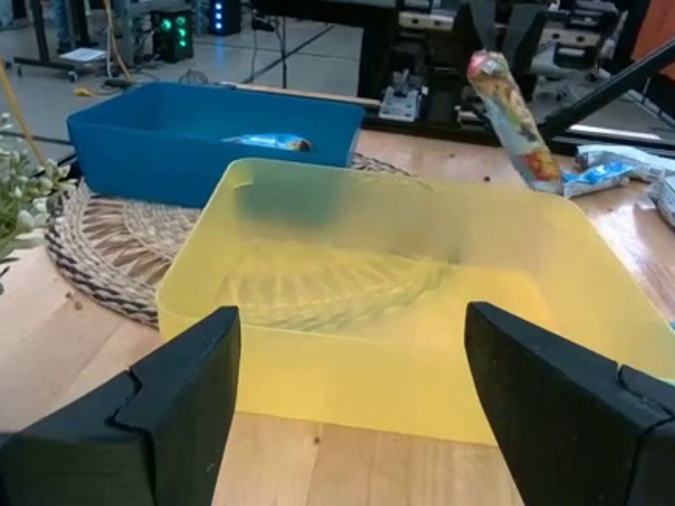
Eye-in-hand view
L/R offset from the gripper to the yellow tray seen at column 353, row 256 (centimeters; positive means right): 3
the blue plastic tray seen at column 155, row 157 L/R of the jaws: left
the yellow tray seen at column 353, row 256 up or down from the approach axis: down
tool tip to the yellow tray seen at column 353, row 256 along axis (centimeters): 28
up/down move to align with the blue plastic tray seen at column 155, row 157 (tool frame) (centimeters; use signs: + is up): -3
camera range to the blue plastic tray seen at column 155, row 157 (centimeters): 44
